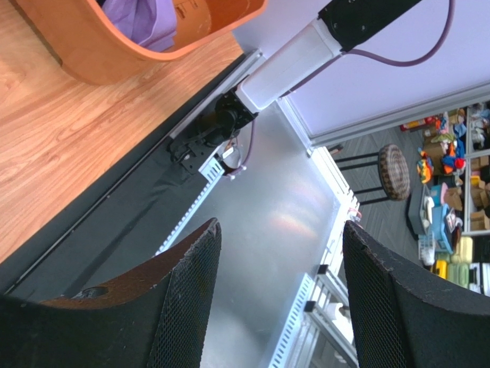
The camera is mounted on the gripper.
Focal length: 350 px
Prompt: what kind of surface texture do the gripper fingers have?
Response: Fine parallel ridges

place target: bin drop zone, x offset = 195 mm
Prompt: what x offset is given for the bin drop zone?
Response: 195 mm

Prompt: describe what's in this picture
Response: A tilted wrist-camera view with two black gripper fingers over a workstation, an orange bin holding purple cloth on a wood-look tabletop, and a stool and cluttered shelves in the background.

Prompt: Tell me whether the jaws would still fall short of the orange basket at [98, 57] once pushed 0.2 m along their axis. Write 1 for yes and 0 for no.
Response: 1

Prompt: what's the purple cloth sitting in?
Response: The purple cloth is in the orange bin.

